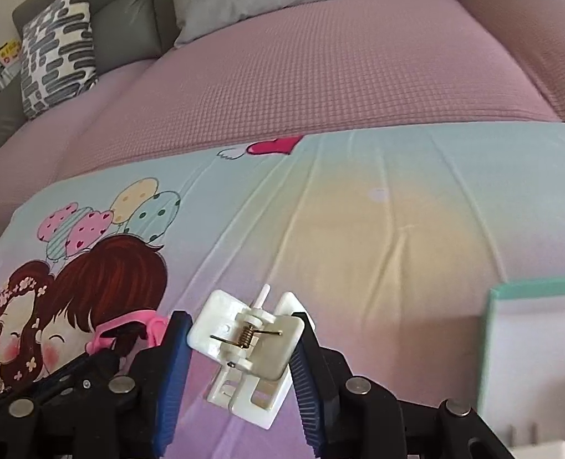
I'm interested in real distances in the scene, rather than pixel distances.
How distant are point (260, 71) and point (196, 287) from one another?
319mm

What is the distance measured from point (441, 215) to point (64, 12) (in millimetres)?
1082

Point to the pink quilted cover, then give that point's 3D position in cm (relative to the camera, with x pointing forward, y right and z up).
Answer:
(340,74), at (35.7, 7.0, 17.5)

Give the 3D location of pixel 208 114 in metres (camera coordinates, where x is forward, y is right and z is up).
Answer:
(0.401, -0.090, 0.144)

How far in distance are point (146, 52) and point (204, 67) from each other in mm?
508

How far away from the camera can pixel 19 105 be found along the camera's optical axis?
39.32 inches

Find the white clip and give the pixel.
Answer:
(248, 352)

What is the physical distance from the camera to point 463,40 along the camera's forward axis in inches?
13.52

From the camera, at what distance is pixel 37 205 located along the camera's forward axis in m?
0.398

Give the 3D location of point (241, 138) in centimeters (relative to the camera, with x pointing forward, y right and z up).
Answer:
(35.6, -4.3, 9.8)

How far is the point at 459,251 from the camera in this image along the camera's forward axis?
178 millimetres

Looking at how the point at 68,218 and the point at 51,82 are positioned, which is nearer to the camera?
the point at 68,218

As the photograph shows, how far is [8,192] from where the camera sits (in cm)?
61.5

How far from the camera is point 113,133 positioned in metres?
0.482

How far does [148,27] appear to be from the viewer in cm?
80.9

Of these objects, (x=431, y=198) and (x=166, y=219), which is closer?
(x=431, y=198)

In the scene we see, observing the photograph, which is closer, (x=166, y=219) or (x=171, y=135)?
(x=166, y=219)

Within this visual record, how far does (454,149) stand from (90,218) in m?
0.350

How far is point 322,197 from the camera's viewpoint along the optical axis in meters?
0.240
